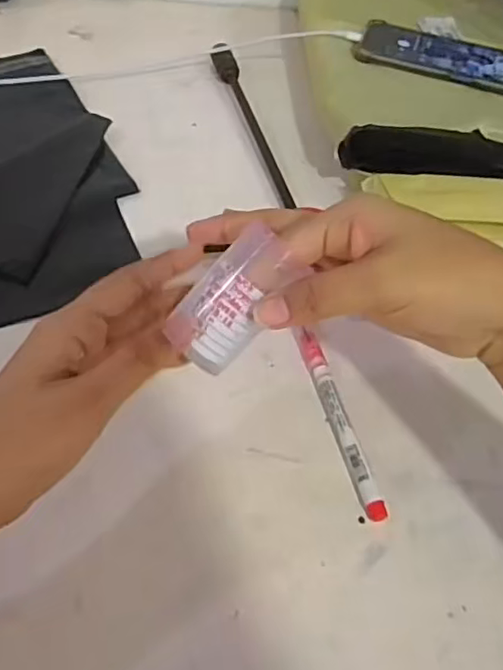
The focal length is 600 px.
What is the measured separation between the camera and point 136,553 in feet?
1.06

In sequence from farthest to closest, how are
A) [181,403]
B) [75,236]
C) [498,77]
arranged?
[498,77]
[75,236]
[181,403]

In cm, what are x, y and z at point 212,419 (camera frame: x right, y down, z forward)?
(-2.4, 4.7, 37.5)

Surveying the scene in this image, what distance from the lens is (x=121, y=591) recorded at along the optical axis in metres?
0.31

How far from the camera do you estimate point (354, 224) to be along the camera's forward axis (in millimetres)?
255

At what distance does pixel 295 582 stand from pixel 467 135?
0.35 metres

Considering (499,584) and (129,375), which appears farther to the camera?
(499,584)

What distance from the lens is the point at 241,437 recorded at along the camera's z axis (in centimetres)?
37.3

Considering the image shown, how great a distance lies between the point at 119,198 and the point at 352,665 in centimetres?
34.6

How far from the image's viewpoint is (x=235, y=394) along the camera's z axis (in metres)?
0.39

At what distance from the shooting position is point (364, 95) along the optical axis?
50.2cm

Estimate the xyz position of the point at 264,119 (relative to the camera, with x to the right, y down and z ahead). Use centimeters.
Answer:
(1.3, -21.8, 58.0)

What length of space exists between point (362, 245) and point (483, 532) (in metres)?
0.19

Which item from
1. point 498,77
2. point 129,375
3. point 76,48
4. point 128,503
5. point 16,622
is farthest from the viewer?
point 76,48

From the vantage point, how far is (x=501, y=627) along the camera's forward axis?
0.33m

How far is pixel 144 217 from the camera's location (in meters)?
0.48

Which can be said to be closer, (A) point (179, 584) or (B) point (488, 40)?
(A) point (179, 584)

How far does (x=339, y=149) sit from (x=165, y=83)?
8.63 inches

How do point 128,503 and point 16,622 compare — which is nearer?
point 16,622

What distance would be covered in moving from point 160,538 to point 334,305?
0.16 m

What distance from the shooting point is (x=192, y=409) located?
374 mm

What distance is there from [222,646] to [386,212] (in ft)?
0.69

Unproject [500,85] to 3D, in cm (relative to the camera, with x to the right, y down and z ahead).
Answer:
(22.7, -22.9, 52.7)
